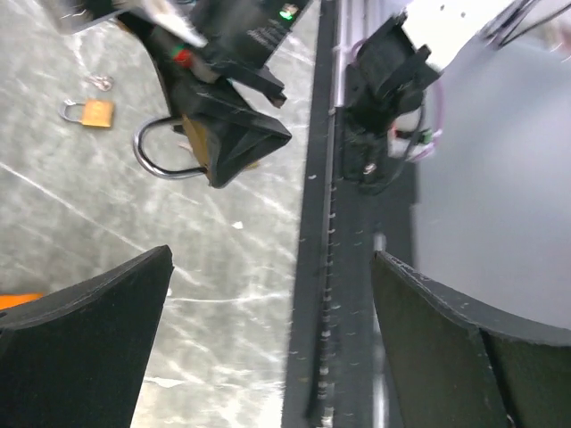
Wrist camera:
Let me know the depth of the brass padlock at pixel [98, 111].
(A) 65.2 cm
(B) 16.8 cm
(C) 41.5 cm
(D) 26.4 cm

C

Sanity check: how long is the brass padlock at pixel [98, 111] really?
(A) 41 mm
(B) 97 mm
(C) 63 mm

C

